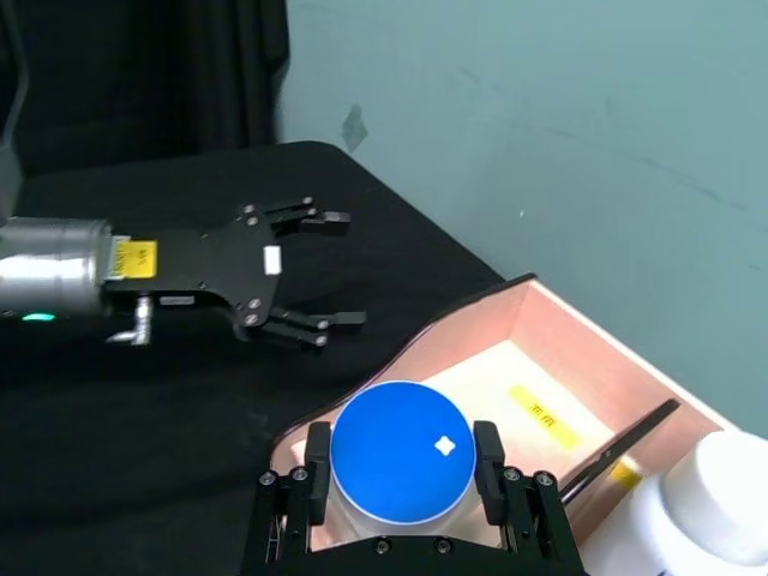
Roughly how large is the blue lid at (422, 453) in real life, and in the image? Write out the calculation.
True size ≈ 4.6 cm
Opposite edges: (330, 453), (474, 453)
Size in pixels = 474 - 330 = 144 px
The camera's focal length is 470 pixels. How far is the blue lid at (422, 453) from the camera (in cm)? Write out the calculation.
Depth = focal length · true size / size in pixels = 470 · 4.6 / 144 = 15.0 cm
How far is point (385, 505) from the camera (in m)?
0.142
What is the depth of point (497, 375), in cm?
31.0
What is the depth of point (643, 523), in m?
0.165
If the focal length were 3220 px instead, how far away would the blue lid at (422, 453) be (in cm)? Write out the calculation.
Depth = focal length · true size / size in pixels = 3220 · 4.6 / 144 = 102.9 cm
